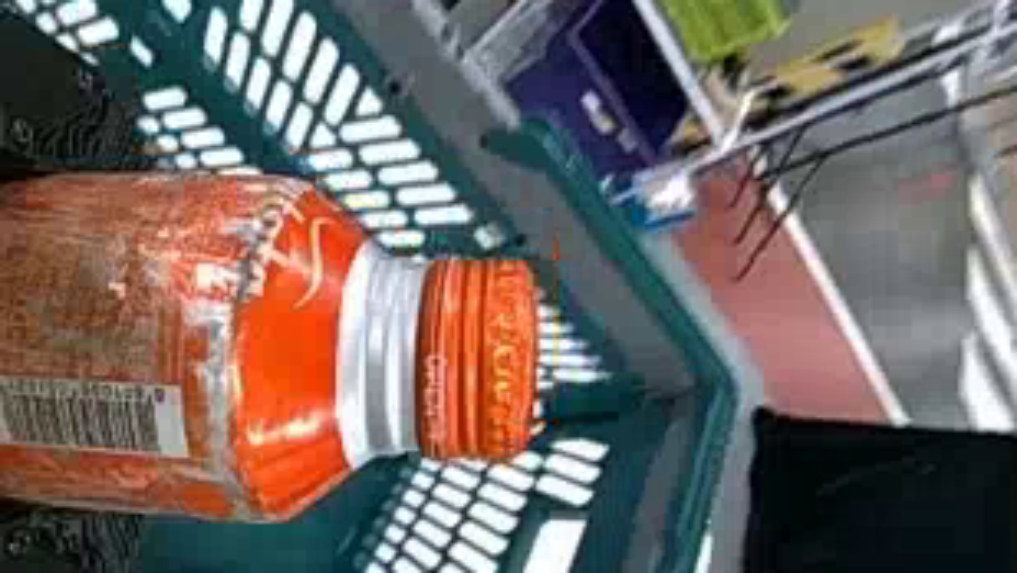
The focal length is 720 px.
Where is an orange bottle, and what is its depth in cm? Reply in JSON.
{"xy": [143, 344], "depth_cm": 12.0}
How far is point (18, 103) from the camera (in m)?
0.13
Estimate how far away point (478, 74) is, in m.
0.28
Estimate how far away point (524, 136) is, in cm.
29.0
